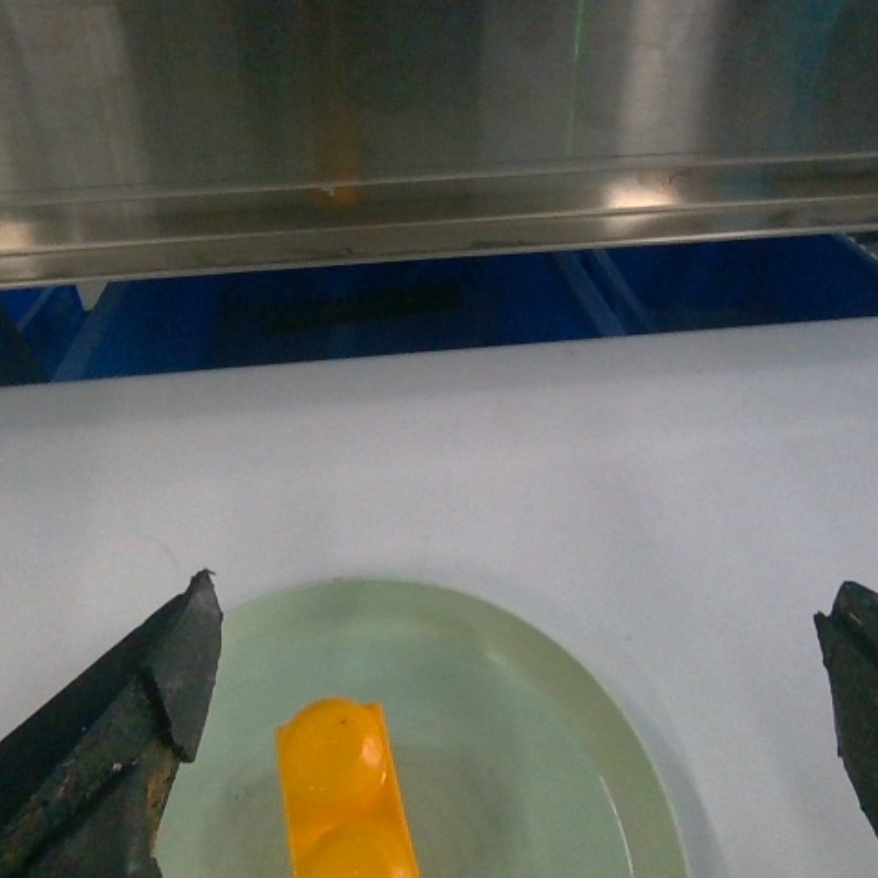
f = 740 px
Please report the left/right offset of the orange-yellow block at (339, 781) from the gripper. Answer in mm.
35 millimeters to the left
Find the gripper-frame vertical offset from the pointing axis to the orange-yellow block at (339, 781). Answer in mm.
86 millimeters down
Tell the distance of the fingers tips to the green plate at (527, 776). Answer in mm.
153 millimeters
How far ahead of the fingertips, along the gripper's axis, is the orange-yellow block at (339, 781), in mm?
36 millimeters
